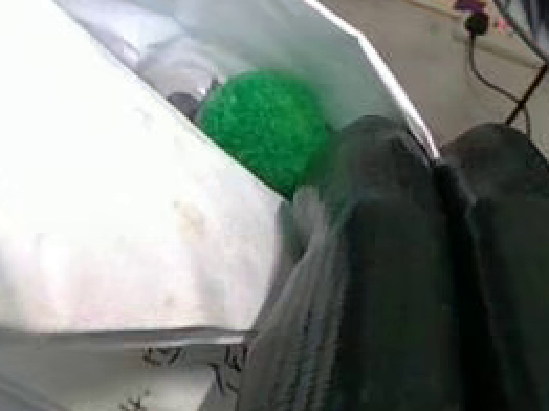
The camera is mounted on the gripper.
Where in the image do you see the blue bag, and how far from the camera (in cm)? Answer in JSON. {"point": null, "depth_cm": null}
Give the pixel coordinates of the white paper bag. Answer in JSON. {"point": [86, 261]}
